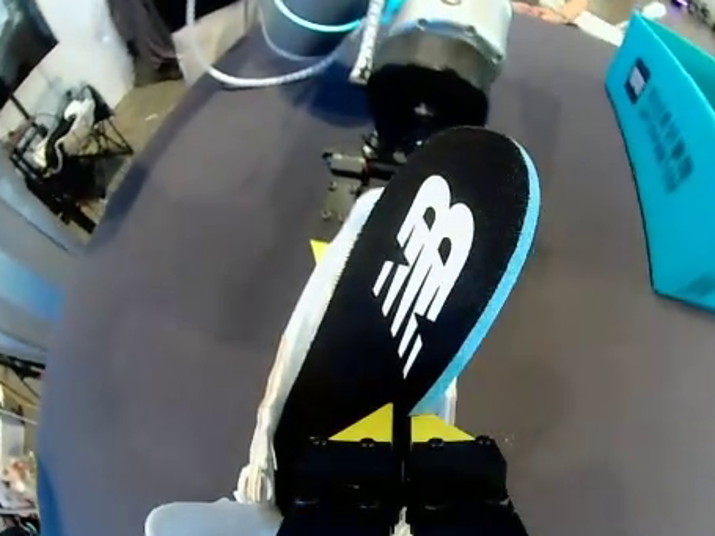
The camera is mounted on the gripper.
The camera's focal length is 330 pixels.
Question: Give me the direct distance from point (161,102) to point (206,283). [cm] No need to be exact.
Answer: ~249cm

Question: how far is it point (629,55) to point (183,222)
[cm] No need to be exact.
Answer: ~58cm

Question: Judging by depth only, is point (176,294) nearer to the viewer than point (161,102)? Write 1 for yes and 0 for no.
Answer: 1

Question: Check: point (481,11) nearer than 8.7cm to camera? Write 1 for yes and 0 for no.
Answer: 0

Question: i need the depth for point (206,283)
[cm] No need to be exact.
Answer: ~27cm

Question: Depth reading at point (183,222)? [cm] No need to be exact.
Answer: ~31cm

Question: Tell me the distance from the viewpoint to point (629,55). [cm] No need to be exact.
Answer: ~25cm

